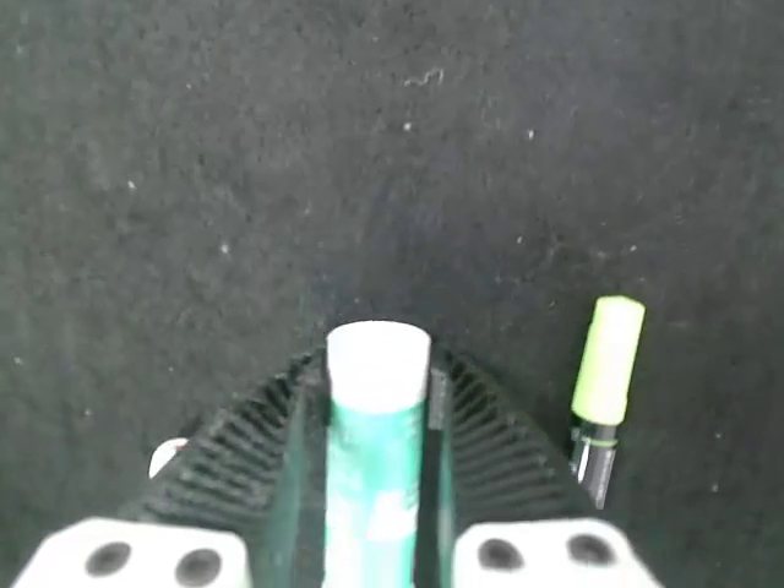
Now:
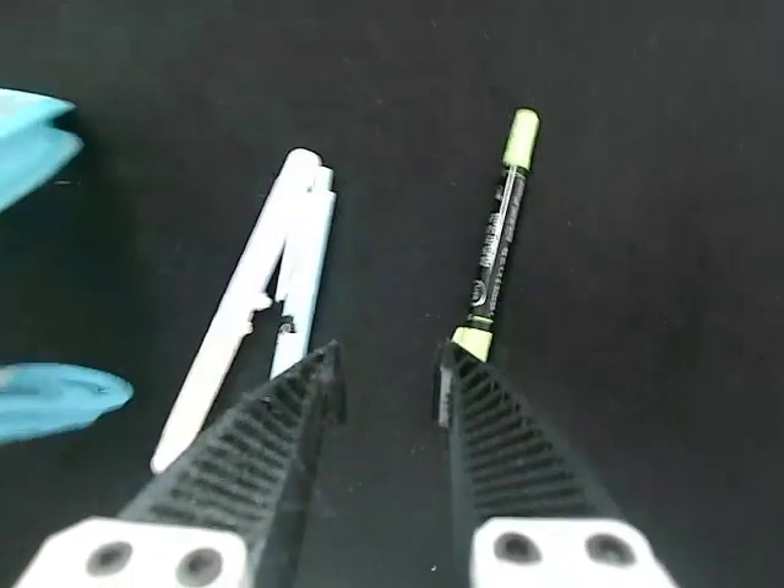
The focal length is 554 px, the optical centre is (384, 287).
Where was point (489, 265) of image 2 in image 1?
hidden
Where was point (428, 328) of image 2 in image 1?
out of view
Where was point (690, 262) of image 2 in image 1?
out of view
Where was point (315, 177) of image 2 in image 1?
hidden
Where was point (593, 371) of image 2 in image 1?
out of view
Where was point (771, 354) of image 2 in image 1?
out of view
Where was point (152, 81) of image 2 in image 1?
out of view
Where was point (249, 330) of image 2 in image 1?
out of view
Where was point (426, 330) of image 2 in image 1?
out of view
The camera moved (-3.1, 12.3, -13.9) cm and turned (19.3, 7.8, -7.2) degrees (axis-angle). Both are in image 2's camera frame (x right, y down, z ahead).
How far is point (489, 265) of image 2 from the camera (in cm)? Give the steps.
Match in image 1: hidden, so can't triangulate
Depth ≈ 24.7 cm
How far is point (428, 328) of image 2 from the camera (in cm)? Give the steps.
Match in image 1: out of view, so can't triangulate
Depth ≈ 24.5 cm
